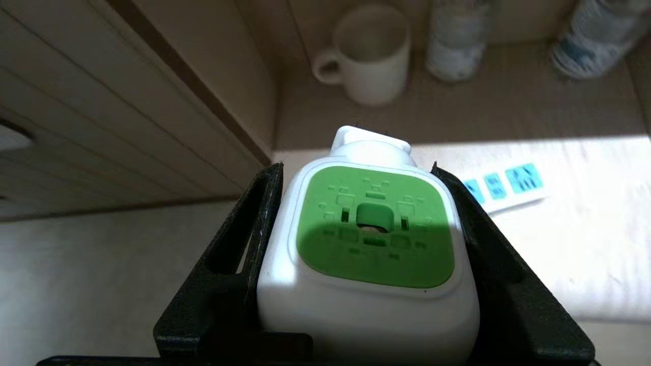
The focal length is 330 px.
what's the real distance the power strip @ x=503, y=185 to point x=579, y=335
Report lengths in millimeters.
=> 369 millimeters.
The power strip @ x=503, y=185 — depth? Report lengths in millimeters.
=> 392 millimeters.
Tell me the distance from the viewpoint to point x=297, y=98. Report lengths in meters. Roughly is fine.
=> 0.50 meters.
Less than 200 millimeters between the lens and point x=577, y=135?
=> No.
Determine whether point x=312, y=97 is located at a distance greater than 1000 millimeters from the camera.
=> No.
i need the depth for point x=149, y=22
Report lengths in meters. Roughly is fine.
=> 0.23 meters.
